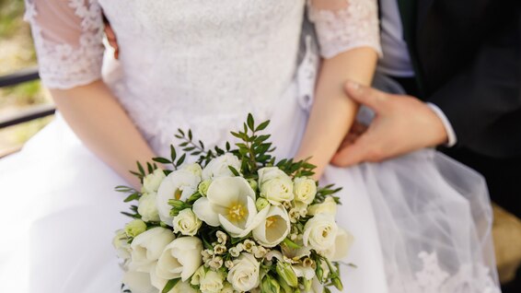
depth to the wedding bouquet:
83.2 centimeters
